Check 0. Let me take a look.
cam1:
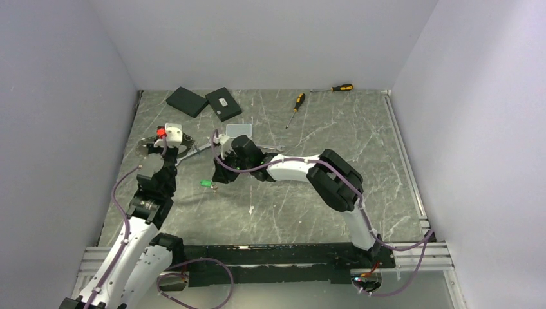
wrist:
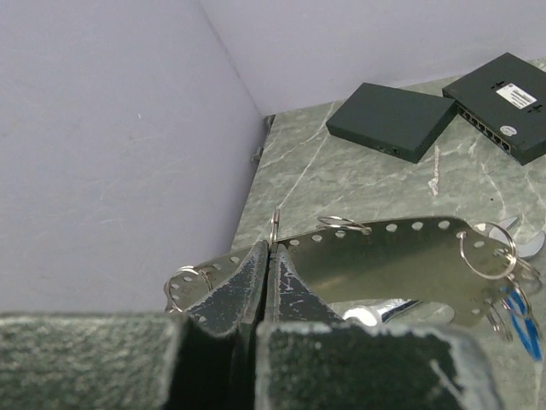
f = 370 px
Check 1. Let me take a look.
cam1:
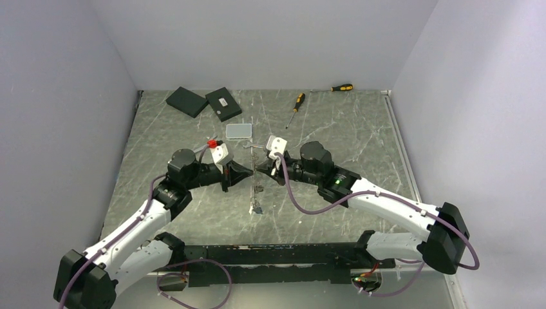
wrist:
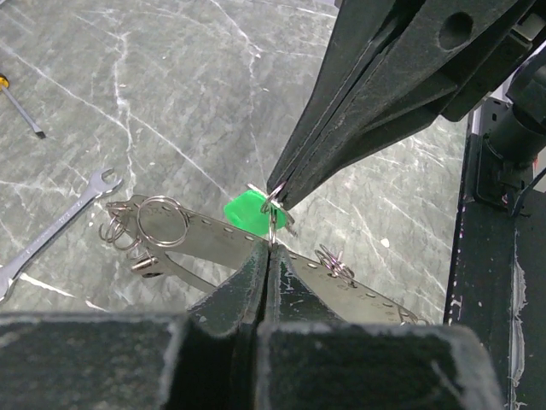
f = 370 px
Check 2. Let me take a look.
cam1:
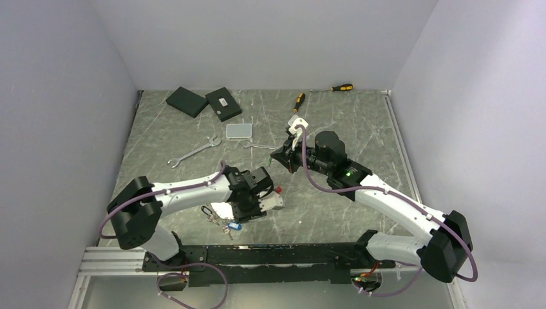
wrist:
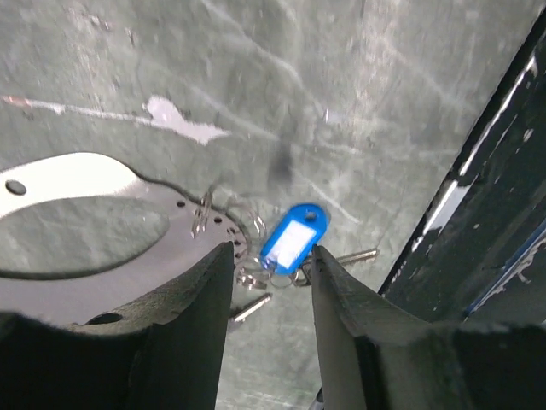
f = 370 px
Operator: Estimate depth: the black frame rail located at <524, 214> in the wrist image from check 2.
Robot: Approx. 18.2 cm.
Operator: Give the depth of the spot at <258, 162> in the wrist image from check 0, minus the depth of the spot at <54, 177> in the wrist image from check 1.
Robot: 25.9 cm.
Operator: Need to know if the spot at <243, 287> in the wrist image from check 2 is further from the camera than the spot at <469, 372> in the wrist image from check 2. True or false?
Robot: True.
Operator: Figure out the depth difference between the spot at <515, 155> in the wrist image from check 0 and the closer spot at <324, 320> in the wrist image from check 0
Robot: Approx. 33.6 cm.
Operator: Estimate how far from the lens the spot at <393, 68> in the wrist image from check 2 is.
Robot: Approx. 13.7 cm.
